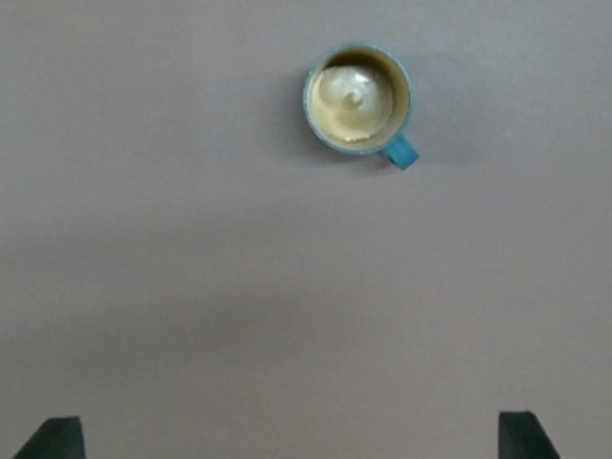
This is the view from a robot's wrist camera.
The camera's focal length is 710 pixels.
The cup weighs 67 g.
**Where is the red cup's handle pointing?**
The cup is blue, not red, and its handle points toward the lower right.

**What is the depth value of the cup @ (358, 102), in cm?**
60.2

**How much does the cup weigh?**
67 g

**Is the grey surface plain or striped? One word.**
Plain

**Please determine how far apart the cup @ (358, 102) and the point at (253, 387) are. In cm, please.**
27.2

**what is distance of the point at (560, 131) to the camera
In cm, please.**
60.3

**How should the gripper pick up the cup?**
Grip it gently by the rim or handle and keep it upright so anything inside doesn't spill.

